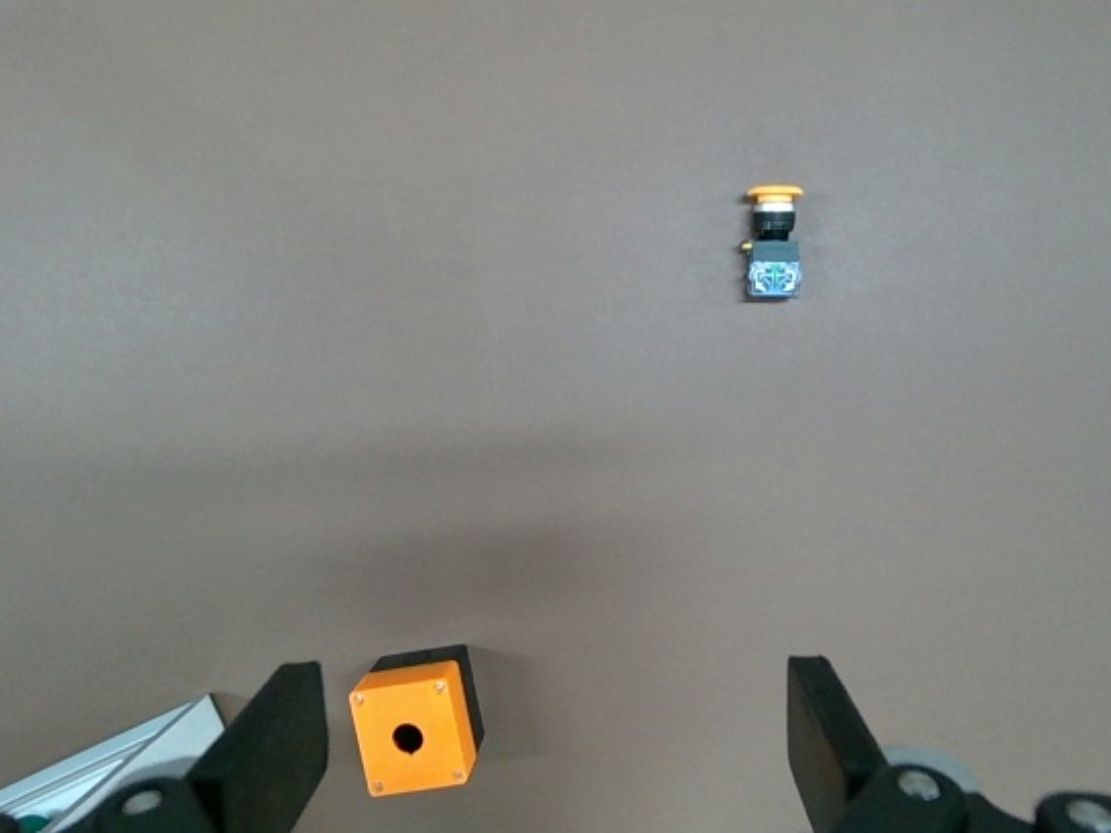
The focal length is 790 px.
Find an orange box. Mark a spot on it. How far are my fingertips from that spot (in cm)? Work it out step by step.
Where the fingertips would meet: pixel (556, 673), depth ≈ 16.4 cm
Orange box: pixel (415, 714), depth ≈ 54.2 cm
Forward = object depth - fingertip depth = 54.2 - 16.4 = 37.8 cm
Right of the fingertips ≈ -12.3 cm
Down from the fingertips ≈ 16.7 cm
Distance = √(forward² + right² + down²) = √(37.8² + (-12.3)² + 16.7²) = 43.1 cm
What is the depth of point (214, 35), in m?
0.580
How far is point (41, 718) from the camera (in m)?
0.625
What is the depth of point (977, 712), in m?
0.585
